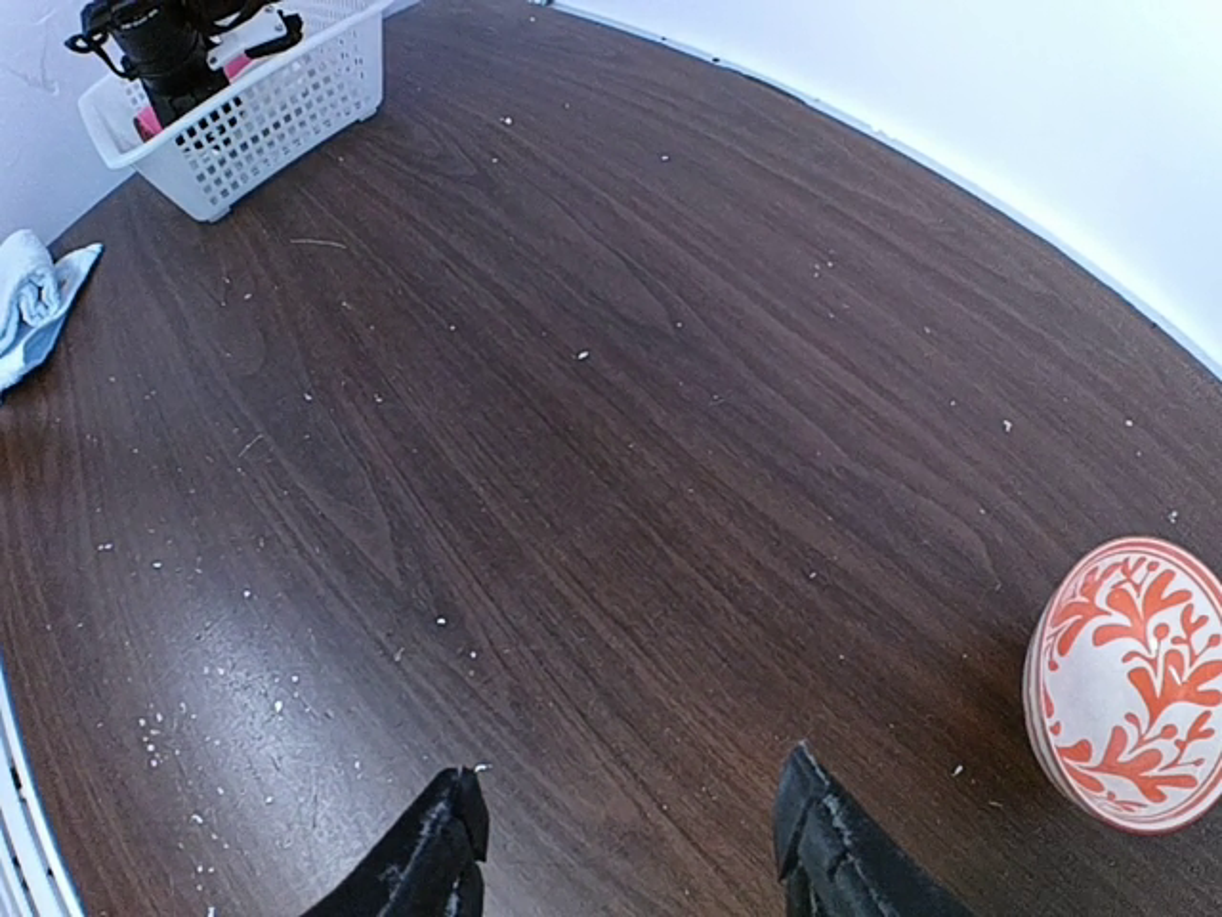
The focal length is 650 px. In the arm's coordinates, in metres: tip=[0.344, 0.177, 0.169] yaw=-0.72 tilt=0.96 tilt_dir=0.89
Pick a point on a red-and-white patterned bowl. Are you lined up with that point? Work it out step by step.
Red-and-white patterned bowl: pixel (1121, 679)
Where the gripper would land if it went straight down: (657, 806)
Offset right in the picture ≈ 0.205 m
Offset up in the picture ≈ 0.023 m
Picture right, in the arm's axes = (cos(yaw), sin(yaw)) = (cos(-0.72), sin(-0.72)) = (0.752, -0.659)
Picture up, in the arm's axes = (-sin(yaw), cos(yaw)) = (0.659, 0.752)
Move = offset right × picture right + offset up × picture up = 0.205 × (0.752, -0.659) + 0.023 × (0.659, 0.752) = (0.169, -0.118) m
Target = tip + move = (0.344, 0.177) + (0.169, -0.118) = (0.513, 0.059) m
Length of the move = √(0.169² + (-0.118)²) = 0.206 m
Lined up (within 0.02 m)? 0.206 ≥ 0.02, so no
